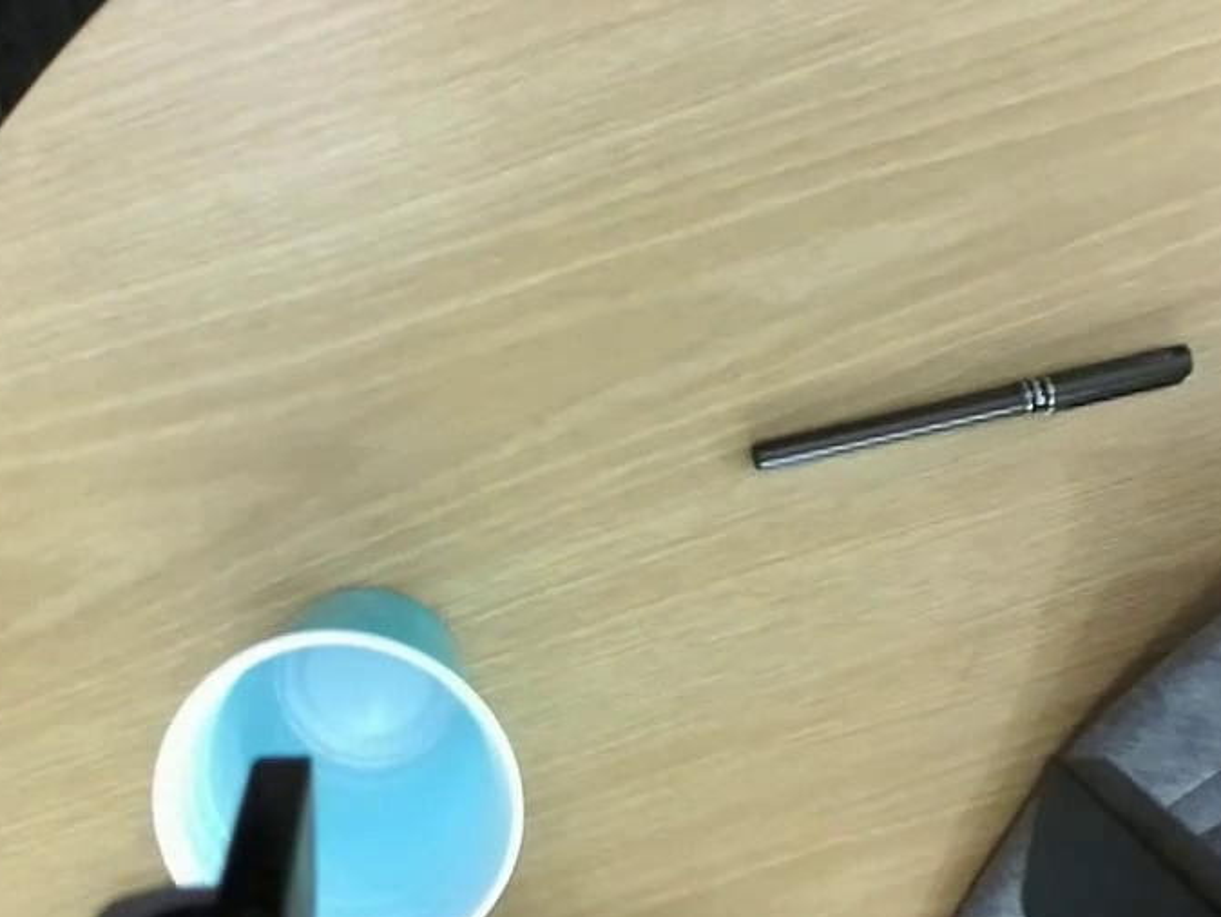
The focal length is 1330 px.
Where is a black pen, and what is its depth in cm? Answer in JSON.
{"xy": [971, 410], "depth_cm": 41.8}
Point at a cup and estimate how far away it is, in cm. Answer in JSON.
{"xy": [417, 780], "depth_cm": 42.1}
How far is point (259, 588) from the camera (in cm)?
44.9
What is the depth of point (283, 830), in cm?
13.7
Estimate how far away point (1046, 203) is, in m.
0.406
